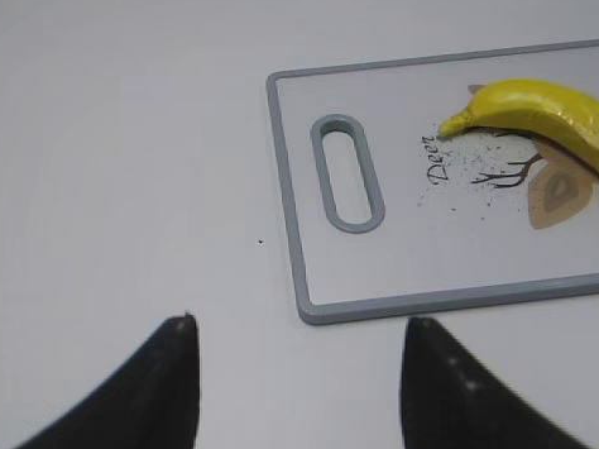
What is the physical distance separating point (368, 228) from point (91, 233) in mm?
176

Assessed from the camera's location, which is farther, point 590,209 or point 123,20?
point 123,20

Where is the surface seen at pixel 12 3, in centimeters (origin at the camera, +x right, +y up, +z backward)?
(-25.3, 19.5, -53.8)

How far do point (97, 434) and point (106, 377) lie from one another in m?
0.280

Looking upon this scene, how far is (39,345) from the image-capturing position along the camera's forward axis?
0.351 m

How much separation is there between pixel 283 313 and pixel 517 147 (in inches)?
7.90

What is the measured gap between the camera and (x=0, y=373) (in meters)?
0.342

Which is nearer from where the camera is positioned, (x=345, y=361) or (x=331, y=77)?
(x=345, y=361)

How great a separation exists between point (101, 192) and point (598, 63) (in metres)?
0.382

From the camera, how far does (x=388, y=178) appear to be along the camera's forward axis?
1.357ft

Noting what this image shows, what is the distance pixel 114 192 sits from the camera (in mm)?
414

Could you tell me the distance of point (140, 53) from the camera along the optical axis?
497 mm

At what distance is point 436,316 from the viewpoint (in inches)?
14.25

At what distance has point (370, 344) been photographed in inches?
13.84

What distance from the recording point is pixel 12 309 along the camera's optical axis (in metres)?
0.364

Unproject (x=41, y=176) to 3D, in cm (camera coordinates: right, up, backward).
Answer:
(-17.7, 3.3, -42.3)

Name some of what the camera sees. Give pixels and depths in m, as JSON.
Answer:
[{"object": "slot handle", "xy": [346, 171], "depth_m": 0.421}]

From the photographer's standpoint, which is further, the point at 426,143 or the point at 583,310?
the point at 426,143
